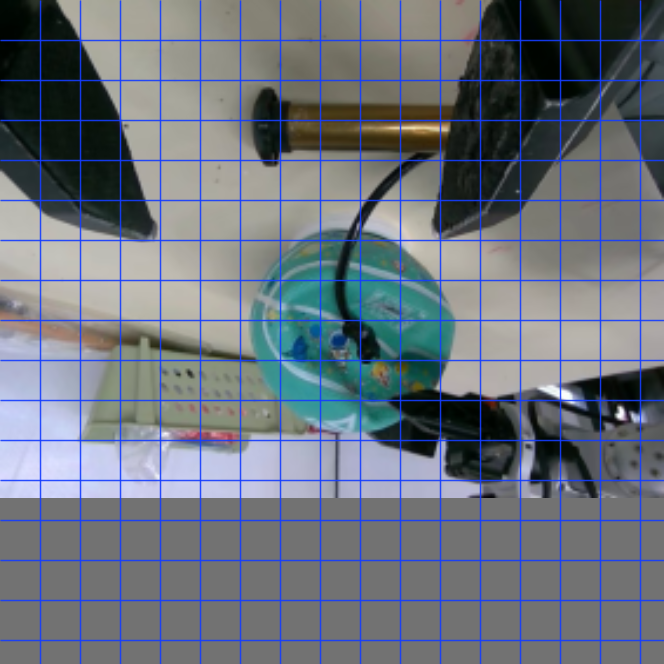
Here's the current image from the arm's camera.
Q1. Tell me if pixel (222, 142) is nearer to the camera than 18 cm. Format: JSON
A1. {"answer": false}

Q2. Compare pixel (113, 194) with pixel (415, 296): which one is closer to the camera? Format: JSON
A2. {"answer": "pixel (113, 194)"}

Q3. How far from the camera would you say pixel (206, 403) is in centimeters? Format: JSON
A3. {"answer_cm": 56.1}

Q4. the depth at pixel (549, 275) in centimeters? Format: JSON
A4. {"answer_cm": 42.7}

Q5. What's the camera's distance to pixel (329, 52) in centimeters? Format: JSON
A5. {"answer_cm": 23.2}

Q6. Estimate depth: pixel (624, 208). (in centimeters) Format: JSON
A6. {"answer_cm": 33.7}

